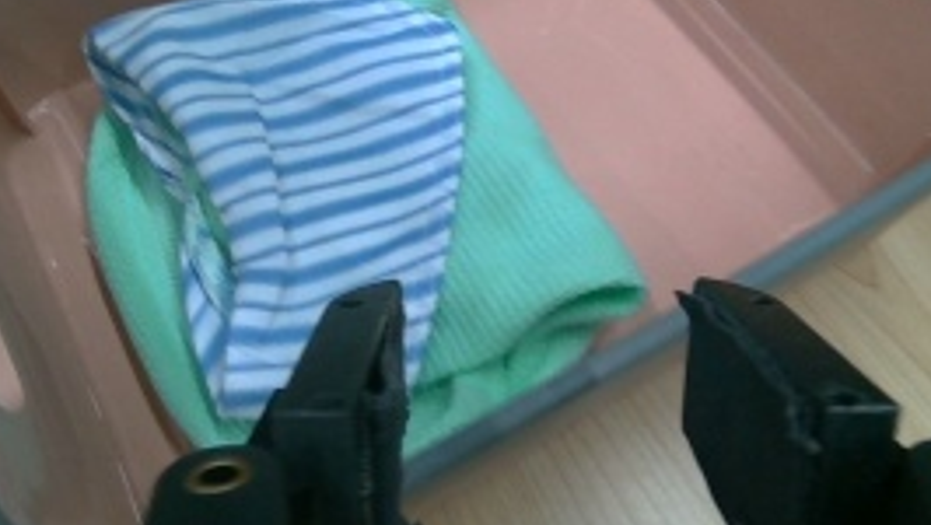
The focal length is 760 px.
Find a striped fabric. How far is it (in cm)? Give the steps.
Position in the image: (285, 85)
Opposite edges: (185, 224), (465, 135)
Size in pixels = sqrt((465 - 185)^2 + (224 - 135)^2) = 294 px
Physical size: about 8.0 cm
Distance = focal length * physical size / size in pixels = 760 * 8.0 / 294 = 20.7 cm
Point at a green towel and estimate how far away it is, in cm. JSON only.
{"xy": [540, 271], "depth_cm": 19.8}
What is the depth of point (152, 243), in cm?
21.3
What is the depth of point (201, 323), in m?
0.20
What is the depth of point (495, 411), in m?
0.12
